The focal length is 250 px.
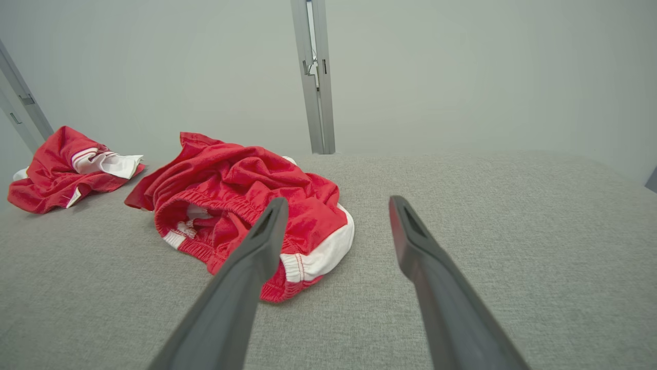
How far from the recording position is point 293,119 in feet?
2.477

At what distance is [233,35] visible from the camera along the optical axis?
25.96 inches

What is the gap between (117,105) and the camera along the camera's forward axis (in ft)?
2.653

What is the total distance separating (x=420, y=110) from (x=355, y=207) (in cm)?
49.6

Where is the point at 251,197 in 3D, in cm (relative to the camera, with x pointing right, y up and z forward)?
(-7.5, -1.4, 24.8)

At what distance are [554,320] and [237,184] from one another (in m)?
0.297

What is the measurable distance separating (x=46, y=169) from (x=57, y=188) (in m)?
0.076

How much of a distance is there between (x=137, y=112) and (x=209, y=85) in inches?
11.45

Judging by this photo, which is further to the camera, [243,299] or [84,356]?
[84,356]

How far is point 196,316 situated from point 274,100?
2.419 feet

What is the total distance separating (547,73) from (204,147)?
780 millimetres

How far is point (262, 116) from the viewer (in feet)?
2.502

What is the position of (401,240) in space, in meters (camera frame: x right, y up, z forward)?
(0.026, -0.020, 0.090)

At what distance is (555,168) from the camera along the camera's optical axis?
0.369 m

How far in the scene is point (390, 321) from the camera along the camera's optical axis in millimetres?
191

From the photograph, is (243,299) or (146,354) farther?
(146,354)

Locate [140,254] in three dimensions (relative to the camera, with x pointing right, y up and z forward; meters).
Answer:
(-0.205, -0.077, 0.271)

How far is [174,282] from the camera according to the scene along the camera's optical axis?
236 mm

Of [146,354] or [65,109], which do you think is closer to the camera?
[146,354]

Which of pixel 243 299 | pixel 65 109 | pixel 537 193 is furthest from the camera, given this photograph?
pixel 65 109

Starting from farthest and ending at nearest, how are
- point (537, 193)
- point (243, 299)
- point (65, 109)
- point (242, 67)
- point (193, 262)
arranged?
point (65, 109) → point (242, 67) → point (537, 193) → point (193, 262) → point (243, 299)

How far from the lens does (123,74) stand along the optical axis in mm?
752

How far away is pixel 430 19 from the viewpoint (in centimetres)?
58.6
